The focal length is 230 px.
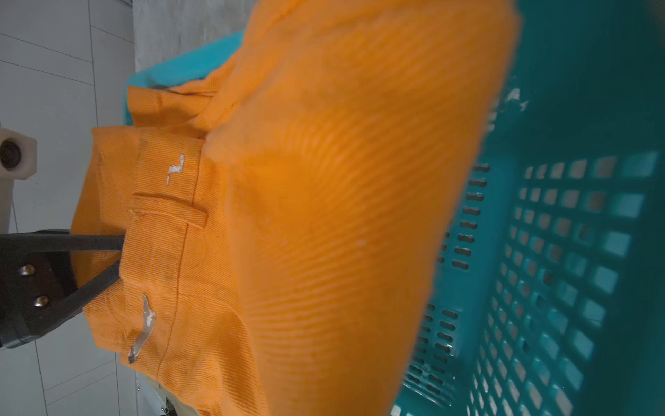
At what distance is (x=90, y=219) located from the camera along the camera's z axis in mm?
215

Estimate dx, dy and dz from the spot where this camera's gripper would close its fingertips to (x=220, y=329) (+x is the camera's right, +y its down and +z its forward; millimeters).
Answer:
(-80, 30, 79)

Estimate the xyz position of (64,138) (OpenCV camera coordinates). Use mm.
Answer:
(-521, -139, 462)

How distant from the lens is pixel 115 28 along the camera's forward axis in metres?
0.48

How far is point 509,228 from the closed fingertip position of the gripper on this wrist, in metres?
0.14

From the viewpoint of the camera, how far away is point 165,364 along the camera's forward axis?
0.628 feet

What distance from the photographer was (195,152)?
0.18 meters

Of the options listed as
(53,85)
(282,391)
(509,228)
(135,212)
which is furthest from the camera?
(53,85)

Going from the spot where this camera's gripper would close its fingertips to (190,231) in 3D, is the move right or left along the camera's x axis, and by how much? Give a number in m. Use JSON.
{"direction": "left", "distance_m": 0.110}

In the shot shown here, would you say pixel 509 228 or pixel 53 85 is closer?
pixel 509 228

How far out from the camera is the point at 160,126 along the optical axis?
0.699 ft

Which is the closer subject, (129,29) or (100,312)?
(100,312)

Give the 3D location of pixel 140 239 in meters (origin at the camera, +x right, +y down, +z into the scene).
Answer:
(-0.147, 0.019, 0.185)

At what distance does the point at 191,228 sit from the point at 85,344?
0.68 metres

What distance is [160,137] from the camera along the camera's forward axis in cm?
18.4

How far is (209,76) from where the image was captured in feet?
0.65

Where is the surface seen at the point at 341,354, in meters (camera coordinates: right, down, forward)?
(0.004, 0.039, 0.069)

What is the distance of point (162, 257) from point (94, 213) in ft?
0.31

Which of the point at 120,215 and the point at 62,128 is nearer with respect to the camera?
the point at 120,215

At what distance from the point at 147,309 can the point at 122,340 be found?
5.6 cm

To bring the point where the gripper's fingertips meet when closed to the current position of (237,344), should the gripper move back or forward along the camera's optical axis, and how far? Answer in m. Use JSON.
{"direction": "forward", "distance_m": 0.072}

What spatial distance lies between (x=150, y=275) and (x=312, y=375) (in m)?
0.17

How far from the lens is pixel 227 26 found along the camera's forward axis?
0.30 metres

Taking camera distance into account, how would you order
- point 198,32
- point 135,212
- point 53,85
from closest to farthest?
point 135,212 < point 198,32 < point 53,85

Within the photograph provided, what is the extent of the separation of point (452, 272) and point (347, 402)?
14.6cm

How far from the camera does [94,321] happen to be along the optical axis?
0.696 ft

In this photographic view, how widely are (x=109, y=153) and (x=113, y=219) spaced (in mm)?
52
